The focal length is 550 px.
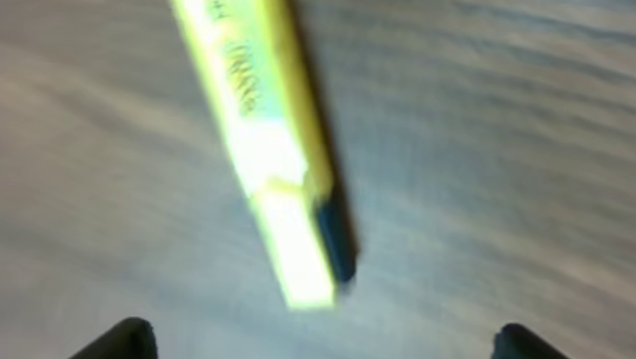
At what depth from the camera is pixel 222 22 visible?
5.20 inches

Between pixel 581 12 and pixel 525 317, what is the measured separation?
9.8cm

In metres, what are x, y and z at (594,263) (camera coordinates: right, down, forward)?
(0.081, 0.024, 0.160)

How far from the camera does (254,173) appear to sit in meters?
0.153

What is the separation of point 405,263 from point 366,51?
70 mm

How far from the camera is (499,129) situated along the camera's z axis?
5.72 inches

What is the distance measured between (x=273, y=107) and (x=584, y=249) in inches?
3.88

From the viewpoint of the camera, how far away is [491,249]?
16.6 cm

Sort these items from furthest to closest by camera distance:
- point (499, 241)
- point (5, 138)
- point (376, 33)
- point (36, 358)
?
point (36, 358) → point (5, 138) → point (499, 241) → point (376, 33)

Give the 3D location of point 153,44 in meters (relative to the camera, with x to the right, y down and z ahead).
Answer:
(-0.047, -0.038, 0.156)

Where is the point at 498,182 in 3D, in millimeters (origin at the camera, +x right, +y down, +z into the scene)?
(51, 1, 154)

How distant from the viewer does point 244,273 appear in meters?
0.194

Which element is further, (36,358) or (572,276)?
(36,358)

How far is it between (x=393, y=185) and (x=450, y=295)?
4.4 centimetres

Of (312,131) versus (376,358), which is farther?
(376,358)

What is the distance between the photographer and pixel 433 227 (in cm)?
16.7

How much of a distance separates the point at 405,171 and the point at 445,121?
0.020 m

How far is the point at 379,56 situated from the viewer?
0.142 metres

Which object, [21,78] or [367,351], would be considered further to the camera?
[367,351]

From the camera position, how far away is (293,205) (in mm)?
155

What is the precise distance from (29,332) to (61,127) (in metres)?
0.112

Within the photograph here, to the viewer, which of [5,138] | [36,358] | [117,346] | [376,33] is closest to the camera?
[117,346]

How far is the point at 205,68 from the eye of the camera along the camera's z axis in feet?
0.459
